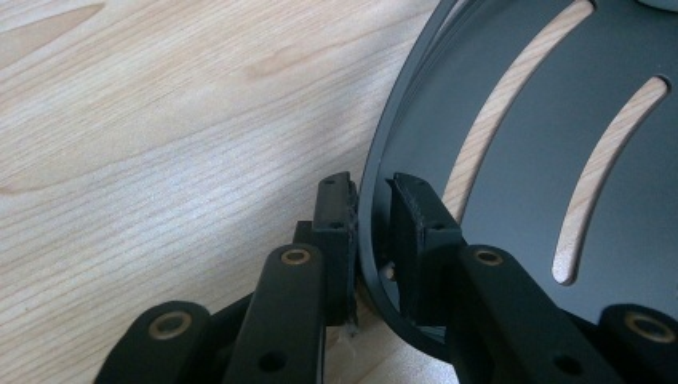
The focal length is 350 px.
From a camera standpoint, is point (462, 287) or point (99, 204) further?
point (99, 204)

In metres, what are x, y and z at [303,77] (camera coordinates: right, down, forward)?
(-0.013, -0.041, 0.125)

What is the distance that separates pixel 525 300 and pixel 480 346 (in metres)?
0.012

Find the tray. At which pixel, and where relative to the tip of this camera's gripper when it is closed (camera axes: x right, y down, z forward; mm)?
[546, 120], offset (64, -33, 10)

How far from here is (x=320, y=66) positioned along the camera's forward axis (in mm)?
126

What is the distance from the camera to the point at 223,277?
0.110 meters

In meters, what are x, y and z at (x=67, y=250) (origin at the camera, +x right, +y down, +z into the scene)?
(-0.087, 0.019, 0.111)

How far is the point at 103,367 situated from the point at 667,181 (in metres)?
0.166

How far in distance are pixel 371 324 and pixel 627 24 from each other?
5.81 inches

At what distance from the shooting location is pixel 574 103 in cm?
12.5

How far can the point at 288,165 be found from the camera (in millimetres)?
118

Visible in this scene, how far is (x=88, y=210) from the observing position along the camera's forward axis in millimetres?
113

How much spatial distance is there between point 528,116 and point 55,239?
6.51 inches

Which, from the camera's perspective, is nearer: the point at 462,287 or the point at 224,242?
the point at 462,287

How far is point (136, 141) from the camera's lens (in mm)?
119

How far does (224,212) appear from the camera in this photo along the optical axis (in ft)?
0.375

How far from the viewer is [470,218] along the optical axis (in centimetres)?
11.5

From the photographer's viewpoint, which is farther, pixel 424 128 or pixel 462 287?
pixel 424 128
